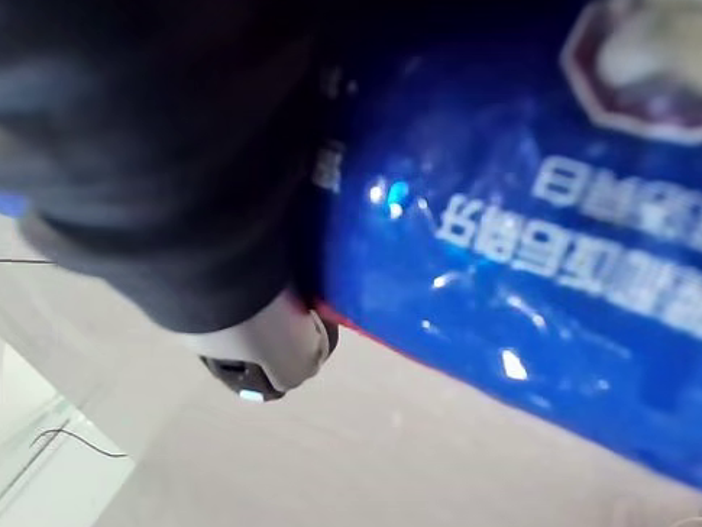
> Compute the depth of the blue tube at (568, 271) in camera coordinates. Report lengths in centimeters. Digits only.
6.0
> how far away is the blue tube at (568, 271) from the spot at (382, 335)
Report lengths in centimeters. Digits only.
3.3
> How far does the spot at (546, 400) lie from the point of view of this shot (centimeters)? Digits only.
6.6
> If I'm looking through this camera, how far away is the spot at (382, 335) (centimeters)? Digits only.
8.1
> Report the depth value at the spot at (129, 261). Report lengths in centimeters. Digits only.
6.4
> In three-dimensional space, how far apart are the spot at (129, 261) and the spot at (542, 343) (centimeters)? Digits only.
6.1
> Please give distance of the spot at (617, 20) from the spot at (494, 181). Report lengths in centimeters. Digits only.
2.4
